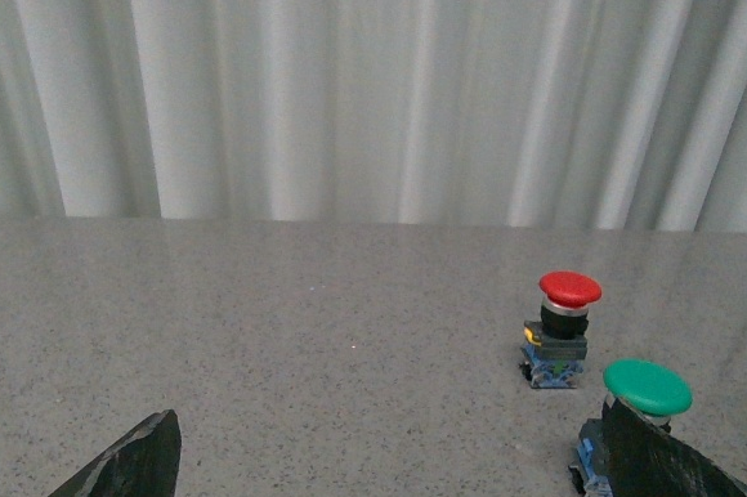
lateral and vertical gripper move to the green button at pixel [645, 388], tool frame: Right 14 cm / down 8 cm.
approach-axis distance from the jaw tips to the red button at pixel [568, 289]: 21 cm.
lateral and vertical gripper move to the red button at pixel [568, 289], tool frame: Right 14 cm / down 8 cm.
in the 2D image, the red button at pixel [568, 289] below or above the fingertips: Above.
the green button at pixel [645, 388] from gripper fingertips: 20 cm.
